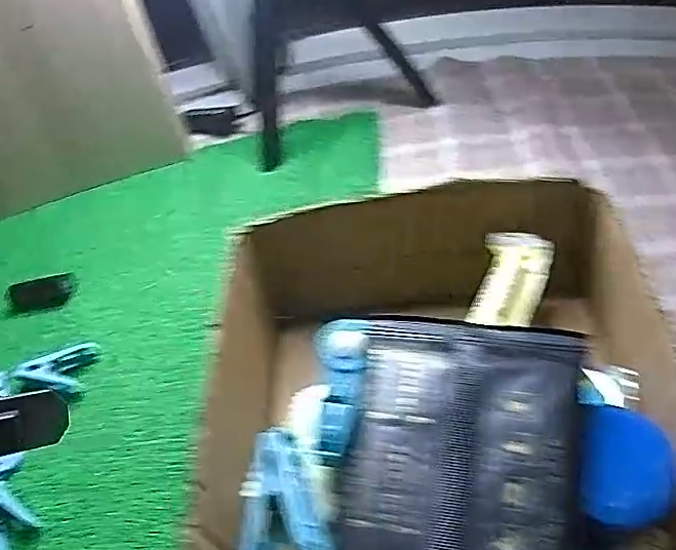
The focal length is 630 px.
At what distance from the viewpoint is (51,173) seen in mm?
495

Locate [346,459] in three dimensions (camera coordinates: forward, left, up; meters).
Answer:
(0.188, -0.003, -0.056)

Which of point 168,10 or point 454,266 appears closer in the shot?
point 454,266

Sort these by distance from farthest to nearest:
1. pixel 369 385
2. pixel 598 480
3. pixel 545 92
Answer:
1. pixel 545 92
2. pixel 369 385
3. pixel 598 480

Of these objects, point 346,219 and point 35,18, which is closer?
point 346,219

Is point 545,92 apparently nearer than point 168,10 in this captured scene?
Yes

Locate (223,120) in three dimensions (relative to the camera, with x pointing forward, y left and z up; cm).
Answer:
(51.0, 9.2, 13.1)

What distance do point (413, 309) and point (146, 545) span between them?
16.8 cm

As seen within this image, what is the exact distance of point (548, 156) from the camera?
387 mm

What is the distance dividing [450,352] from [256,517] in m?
0.09

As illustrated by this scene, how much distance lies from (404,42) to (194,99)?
193 mm

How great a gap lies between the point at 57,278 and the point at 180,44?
271 millimetres

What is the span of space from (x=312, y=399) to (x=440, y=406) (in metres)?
0.05

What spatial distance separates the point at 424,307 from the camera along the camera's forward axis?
308mm

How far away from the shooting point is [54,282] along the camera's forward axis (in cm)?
39.6

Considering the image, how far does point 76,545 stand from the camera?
0.26 metres

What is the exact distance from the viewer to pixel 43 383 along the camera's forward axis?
1.097 feet

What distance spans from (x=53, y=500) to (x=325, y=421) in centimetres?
16.8

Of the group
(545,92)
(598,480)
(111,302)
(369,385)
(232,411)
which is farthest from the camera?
(545,92)

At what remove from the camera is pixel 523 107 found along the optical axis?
436 mm

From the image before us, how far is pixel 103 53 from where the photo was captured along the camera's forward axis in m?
0.44

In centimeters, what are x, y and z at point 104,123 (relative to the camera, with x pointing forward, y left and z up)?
(47.1, 18.0, 12.8)

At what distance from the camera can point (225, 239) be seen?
39.5 cm
